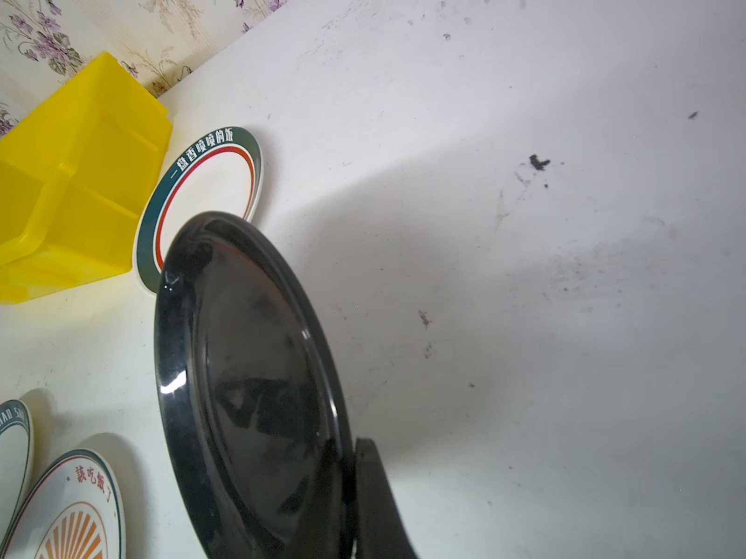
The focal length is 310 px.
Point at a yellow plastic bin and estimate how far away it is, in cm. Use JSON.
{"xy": [39, 231], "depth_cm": 28.7}
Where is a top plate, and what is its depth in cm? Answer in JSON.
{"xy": [213, 177], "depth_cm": 33.8}
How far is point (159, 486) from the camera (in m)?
0.239
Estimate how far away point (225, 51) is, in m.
0.449
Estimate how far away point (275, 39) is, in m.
0.391
